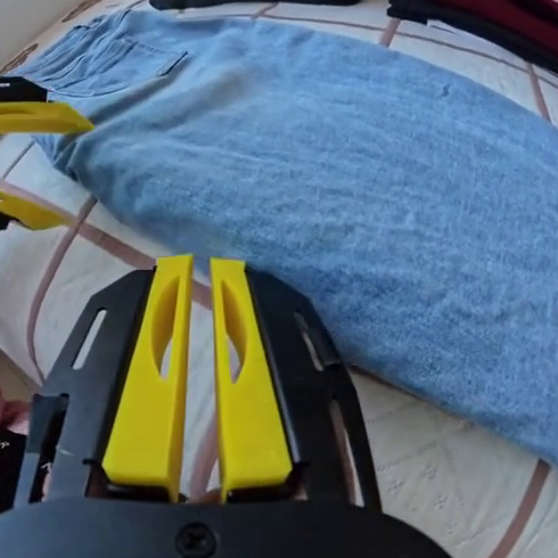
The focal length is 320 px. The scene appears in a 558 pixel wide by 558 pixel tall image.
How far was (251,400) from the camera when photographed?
73mm

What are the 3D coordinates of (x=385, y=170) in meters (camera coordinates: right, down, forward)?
(0.077, -0.076, 0.218)

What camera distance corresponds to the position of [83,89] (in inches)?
12.11

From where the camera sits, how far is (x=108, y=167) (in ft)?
0.72

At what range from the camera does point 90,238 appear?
0.24 meters

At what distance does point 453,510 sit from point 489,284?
0.425 feet

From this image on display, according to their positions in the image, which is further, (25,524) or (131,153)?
(131,153)

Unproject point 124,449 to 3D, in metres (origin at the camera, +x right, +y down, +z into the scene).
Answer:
(-0.031, 0.036, 0.056)

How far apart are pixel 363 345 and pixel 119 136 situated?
254 mm

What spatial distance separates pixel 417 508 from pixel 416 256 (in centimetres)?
14.2

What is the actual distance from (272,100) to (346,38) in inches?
5.20

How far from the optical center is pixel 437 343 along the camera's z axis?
162 mm

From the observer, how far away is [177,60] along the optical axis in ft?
1.01

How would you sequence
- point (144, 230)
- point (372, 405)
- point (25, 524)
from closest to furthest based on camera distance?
point (25, 524) < point (372, 405) < point (144, 230)

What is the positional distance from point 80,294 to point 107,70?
31.2cm

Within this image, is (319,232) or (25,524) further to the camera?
(319,232)

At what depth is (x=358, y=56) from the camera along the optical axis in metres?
0.28

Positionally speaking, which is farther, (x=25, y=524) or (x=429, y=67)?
(x=429, y=67)

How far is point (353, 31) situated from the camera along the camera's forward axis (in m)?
0.36

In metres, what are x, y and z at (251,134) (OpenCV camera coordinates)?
(-0.018, -0.114, 0.241)

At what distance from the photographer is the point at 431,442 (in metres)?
0.16

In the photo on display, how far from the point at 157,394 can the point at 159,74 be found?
355mm

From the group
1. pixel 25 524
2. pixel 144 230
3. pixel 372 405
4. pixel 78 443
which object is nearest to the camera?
pixel 25 524
